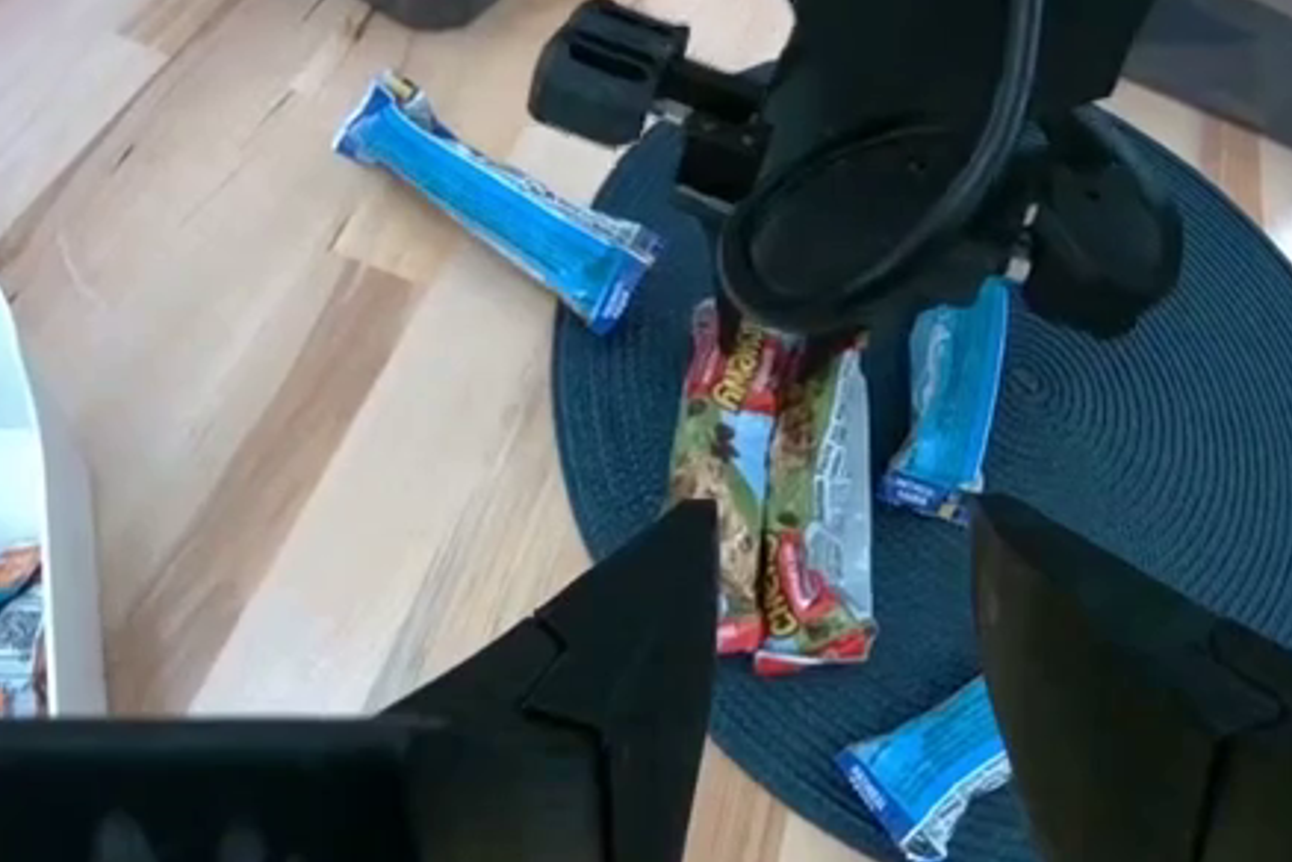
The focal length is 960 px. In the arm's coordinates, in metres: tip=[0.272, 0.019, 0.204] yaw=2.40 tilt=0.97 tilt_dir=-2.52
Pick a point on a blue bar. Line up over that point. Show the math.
Blue bar: pixel (951, 400)
Spot straight below the gripper: (597, 834)
Error right in the picture ~ 0.117 m
Error up in the picture ~ 0.153 m
Picture right, in the arm's axes = (cos(yaw), sin(yaw)) = (cos(2.40), sin(2.40)) = (-0.737, 0.675)
Picture up, in the arm's axes = (-sin(yaw), cos(yaw)) = (-0.675, -0.737)
Move = error right * picture right + error up * picture up = 0.117 * (-0.737, 0.675) + 0.153 * (-0.675, -0.737) = (-0.190, -0.034) m
New position = tip + move = (0.272, 0.019) + (-0.190, -0.034) = (0.082, -0.015) m
Length of the move = sqrt((-0.190)**2 + (-0.034)**2) = 0.193 m
Lined up already (within 0.02 m)? 0.193 >= 0.02, so no
